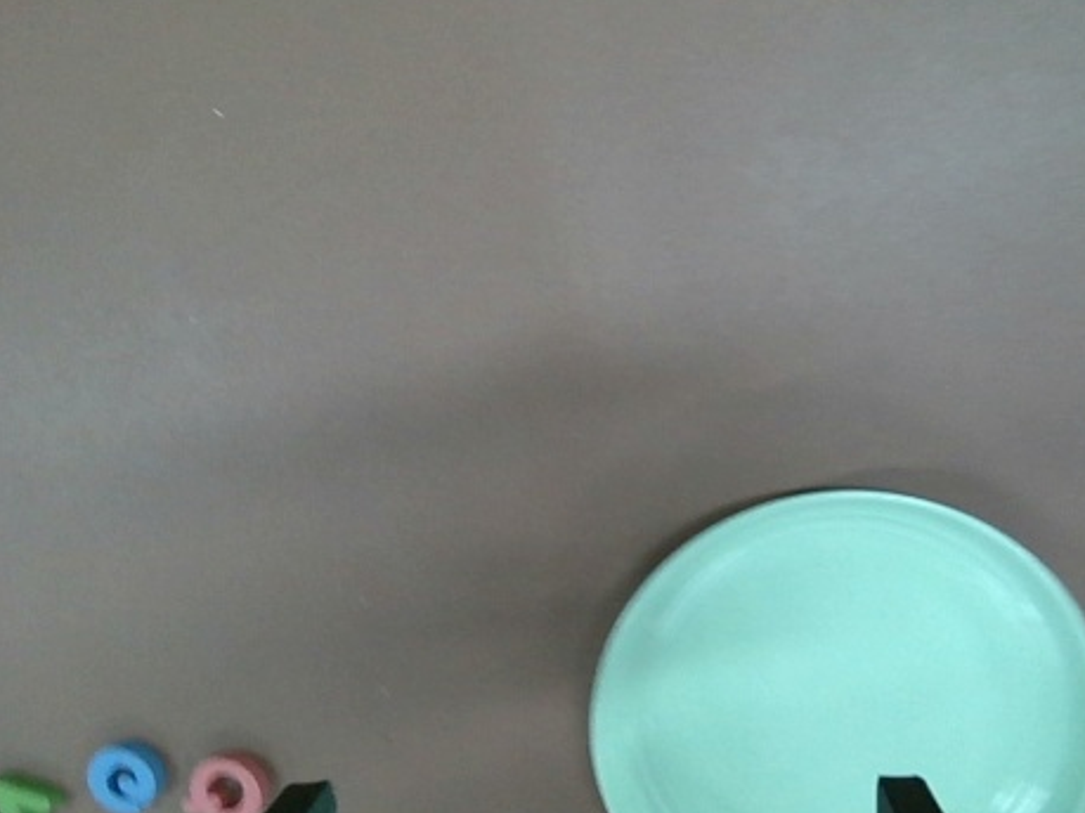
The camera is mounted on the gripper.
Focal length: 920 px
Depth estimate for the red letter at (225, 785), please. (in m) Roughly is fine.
0.41 metres
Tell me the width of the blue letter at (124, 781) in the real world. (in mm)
35 millimetres
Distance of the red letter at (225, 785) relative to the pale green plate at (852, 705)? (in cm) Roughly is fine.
28 centimetres
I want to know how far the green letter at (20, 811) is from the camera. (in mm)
410 millimetres
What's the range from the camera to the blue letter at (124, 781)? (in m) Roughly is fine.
0.40 metres
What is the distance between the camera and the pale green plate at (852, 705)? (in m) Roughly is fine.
0.37 metres
